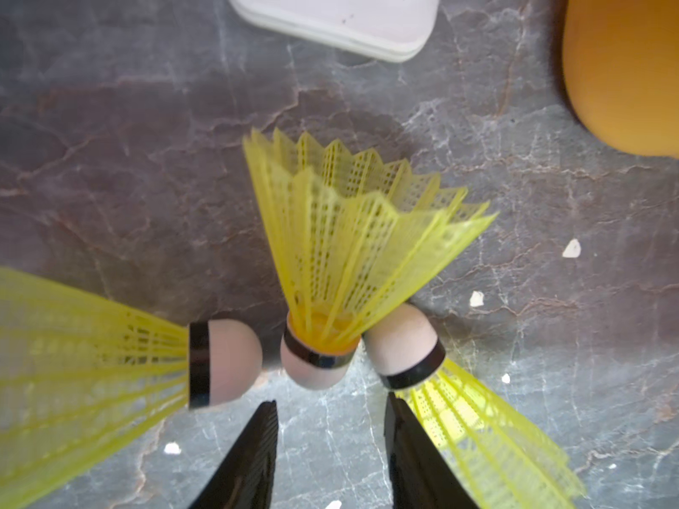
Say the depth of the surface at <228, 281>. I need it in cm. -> 10.8 cm.
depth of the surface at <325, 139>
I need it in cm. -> 10.3 cm.
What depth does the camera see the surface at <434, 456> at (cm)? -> 6.9 cm.
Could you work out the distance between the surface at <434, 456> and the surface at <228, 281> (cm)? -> 8.4 cm.
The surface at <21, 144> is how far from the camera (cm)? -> 8.8 cm.
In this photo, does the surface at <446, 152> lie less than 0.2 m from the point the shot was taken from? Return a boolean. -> True
